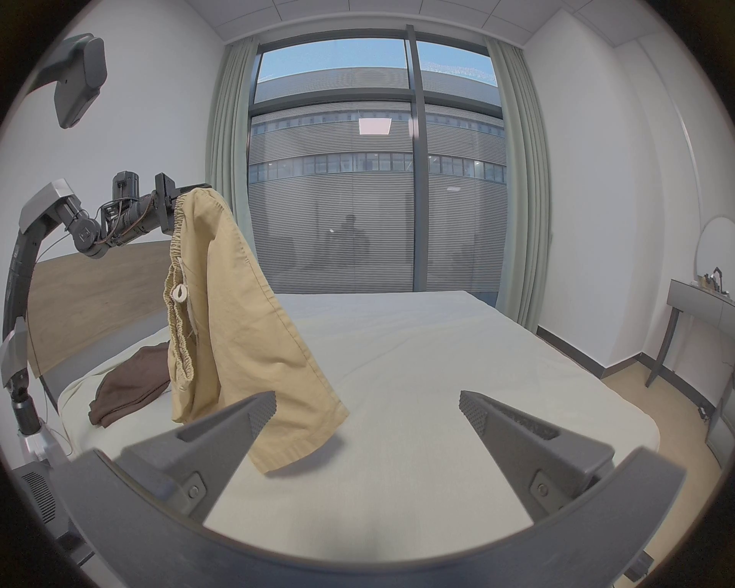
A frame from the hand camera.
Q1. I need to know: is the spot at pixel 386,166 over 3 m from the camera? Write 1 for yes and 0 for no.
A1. 0

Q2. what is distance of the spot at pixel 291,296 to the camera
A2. 1.4 m

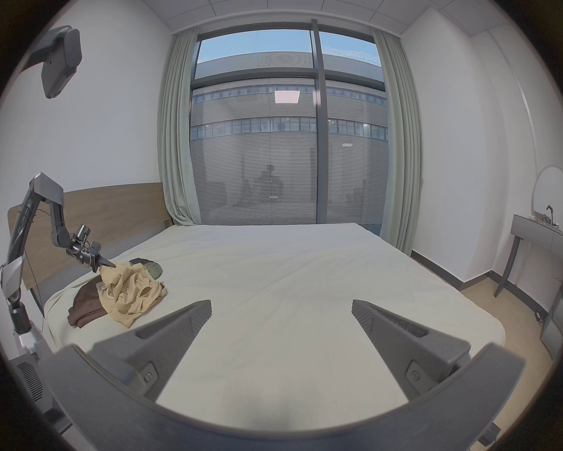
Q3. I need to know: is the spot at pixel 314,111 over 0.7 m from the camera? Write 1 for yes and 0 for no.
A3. 1

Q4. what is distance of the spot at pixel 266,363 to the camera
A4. 0.3 m

